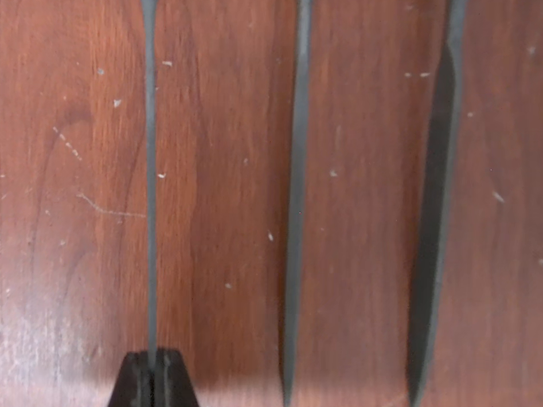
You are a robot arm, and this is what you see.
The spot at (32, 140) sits 0.094 m from the camera.
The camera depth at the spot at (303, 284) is 0.120 m.
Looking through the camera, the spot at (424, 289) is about 0.125 m away.
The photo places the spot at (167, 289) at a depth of 0.110 m.
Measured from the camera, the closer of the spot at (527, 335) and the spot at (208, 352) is the spot at (208, 352).
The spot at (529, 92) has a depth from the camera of 0.125 m.
